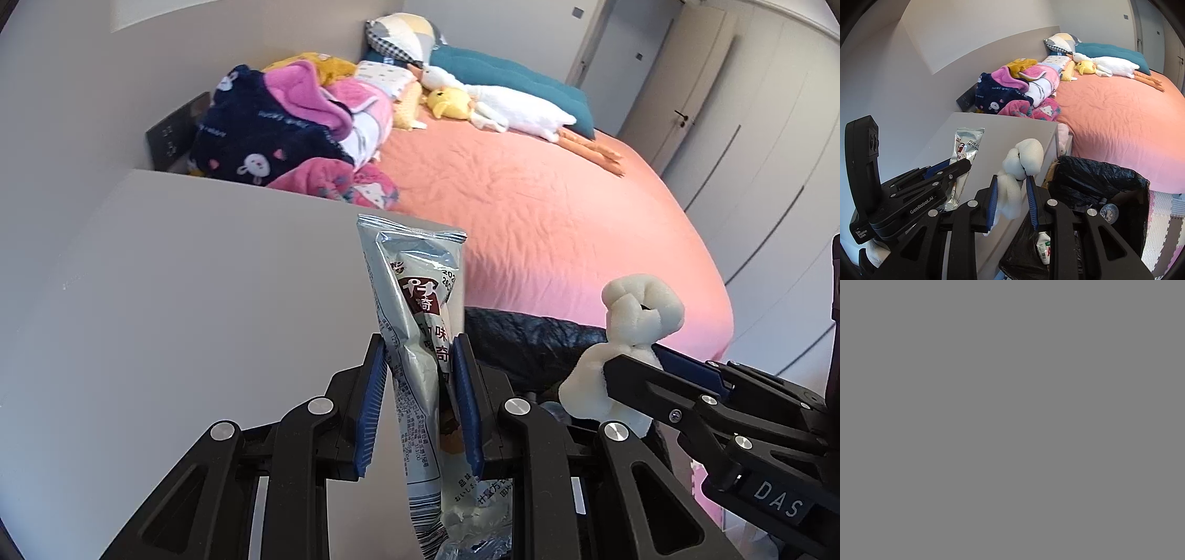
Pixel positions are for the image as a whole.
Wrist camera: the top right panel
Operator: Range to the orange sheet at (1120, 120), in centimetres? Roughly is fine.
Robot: 59 centimetres.
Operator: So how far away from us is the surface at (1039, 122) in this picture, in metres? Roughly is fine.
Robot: 0.36 metres.
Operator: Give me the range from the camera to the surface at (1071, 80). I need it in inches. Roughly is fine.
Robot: 38 inches.
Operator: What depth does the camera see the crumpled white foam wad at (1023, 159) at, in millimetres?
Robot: 112 millimetres.
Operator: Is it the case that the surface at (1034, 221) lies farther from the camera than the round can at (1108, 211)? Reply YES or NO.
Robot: NO.
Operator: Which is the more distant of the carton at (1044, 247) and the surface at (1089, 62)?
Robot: The surface at (1089, 62).
